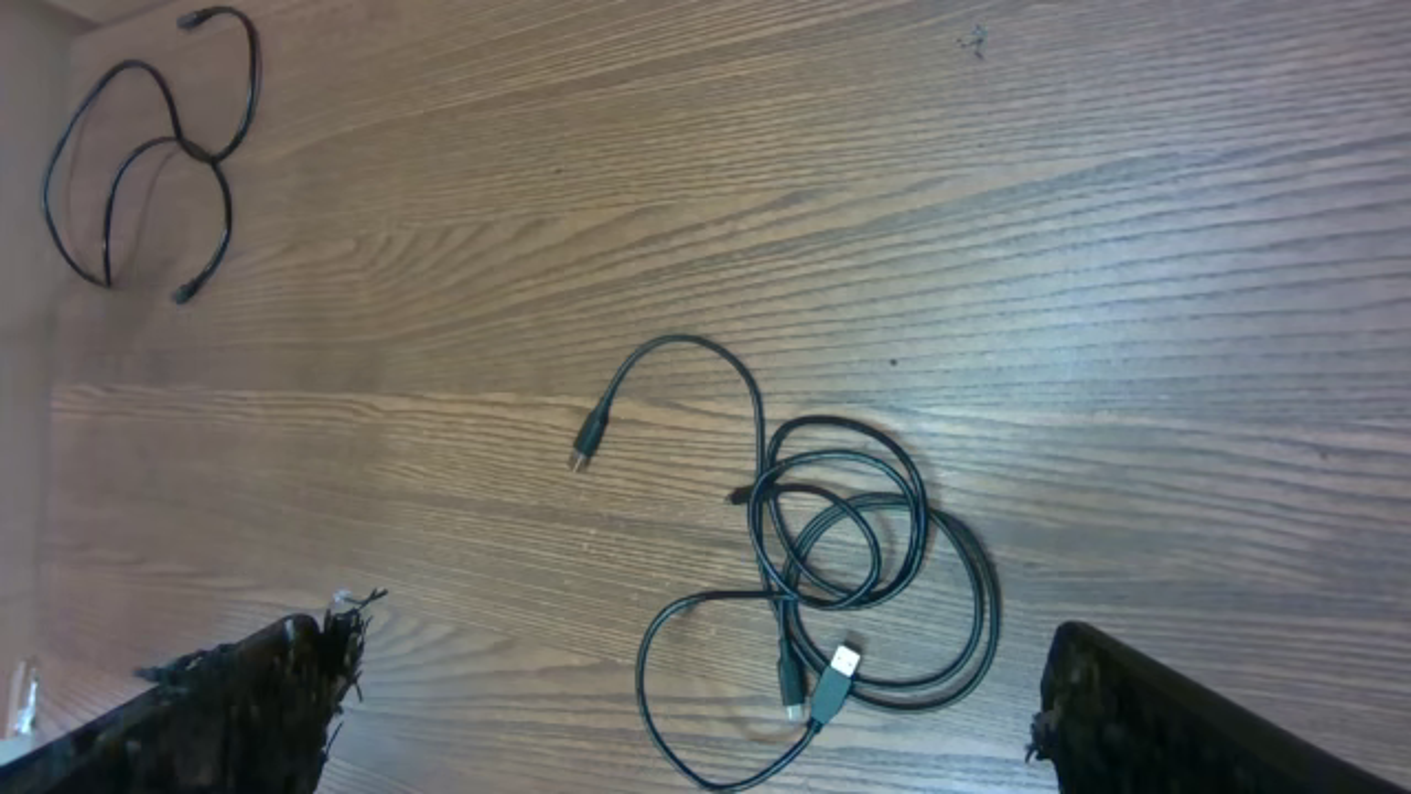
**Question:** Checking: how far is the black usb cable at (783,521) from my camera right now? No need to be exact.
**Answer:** around 399 millimetres

